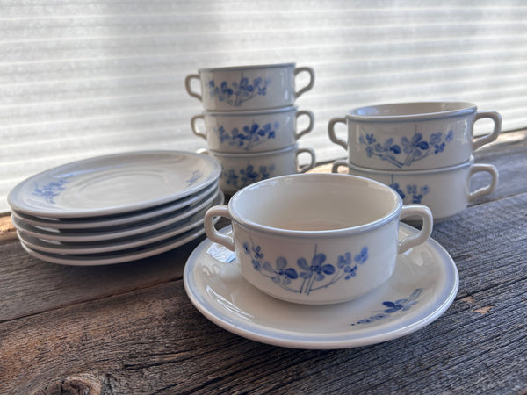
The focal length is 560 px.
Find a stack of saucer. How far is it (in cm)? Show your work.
Location: (115, 207)
Edge pixels: (13, 223), (217, 188)
Apparent span = √((217 - 13)² + (223 - 188)²) = 207 px
Real span ≈ 15.8 cm
Distance = focal length · real span / apparent span = 560 · 15.8 / 207 = 42.7 cm
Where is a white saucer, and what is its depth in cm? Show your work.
Location: (328, 321)
Edge pixels: (191, 300), (452, 300)
Apparent span = 452 - 191 = 261 px
Real span ≈ 16.0 cm
Distance = focal length · real span / apparent span = 560 · 16.0 / 261 = 34.3 cm
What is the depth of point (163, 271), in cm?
42.4
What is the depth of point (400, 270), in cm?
38.2
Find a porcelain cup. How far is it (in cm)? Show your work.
Location: (317, 236)
Edge pixels: (206, 234), (429, 234)
Apparent span = 429 - 206 = 223 px
Real span ≈ 13.7 cm
Distance = focal length · real span / apparent span = 560 · 13.7 / 223 = 34.4 cm
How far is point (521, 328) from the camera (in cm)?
33.5
